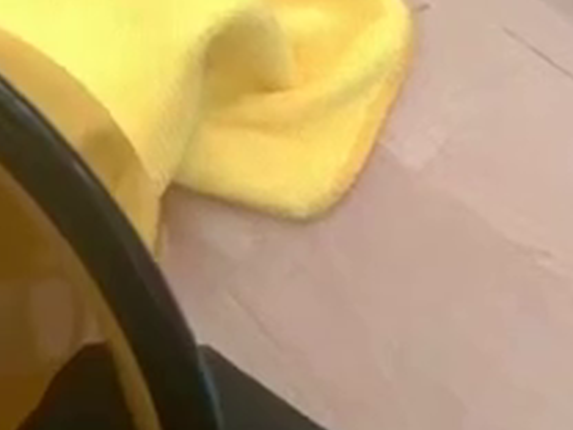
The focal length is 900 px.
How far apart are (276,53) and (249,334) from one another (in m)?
0.088

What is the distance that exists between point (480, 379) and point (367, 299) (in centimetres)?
4.0

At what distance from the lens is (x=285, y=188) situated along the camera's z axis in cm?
28.6

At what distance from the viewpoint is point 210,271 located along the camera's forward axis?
0.969 feet

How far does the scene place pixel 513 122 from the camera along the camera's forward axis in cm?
30.8

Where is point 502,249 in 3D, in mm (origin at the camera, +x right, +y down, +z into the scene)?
(64, 11, 300)

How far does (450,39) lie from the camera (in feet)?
1.023

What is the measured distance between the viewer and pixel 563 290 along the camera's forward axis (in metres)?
0.298

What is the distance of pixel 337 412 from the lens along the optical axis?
288mm

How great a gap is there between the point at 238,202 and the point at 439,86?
0.246ft

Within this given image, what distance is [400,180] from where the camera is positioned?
0.993ft

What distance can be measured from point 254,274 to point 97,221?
0.220 meters

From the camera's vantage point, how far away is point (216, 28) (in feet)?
0.847

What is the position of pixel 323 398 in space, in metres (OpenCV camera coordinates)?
(0.010, 0.057, 0.289)

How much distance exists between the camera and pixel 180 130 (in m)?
0.262

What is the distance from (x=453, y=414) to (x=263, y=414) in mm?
212

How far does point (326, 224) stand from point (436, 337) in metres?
0.048

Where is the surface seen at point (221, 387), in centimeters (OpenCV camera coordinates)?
(-0.7, 1.8, 9.3)
